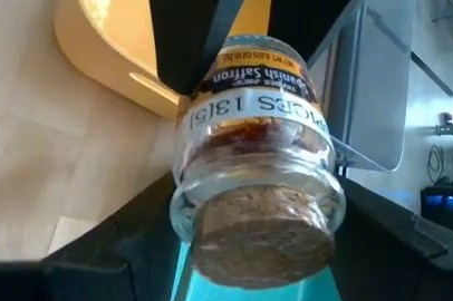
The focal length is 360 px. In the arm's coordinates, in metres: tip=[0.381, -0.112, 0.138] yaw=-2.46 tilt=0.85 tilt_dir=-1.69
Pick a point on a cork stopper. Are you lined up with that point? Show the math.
Cork stopper: pixel (259, 235)
Where the gripper would land if it went straight down: (71, 193)
Error right in the picture ≈ -0.021 m (as if seen from straight overhead; perspective puts the point's pixel right of the landing spot)
Error up in the picture ≈ -0.010 m
Picture right, in the arm's axes = (cos(yaw), sin(yaw)) = (cos(-2.46), sin(-2.46)) = (-0.777, -0.630)
Picture up, in the arm's axes = (-sin(yaw), cos(yaw)) = (0.630, -0.777)
Move = error right × picture right + error up × picture up = -0.021 × (-0.777, -0.630) + (-0.010) × (0.630, -0.777) = (0.010, 0.021) m
Goal = tip + move = (0.381, -0.112) + (0.010, 0.021) = (0.391, -0.091) m
Length of the move = √(0.010² + 0.021²) = 0.023 m
Lined up (within 0.02 m)? 0.023 ≥ 0.02, so no
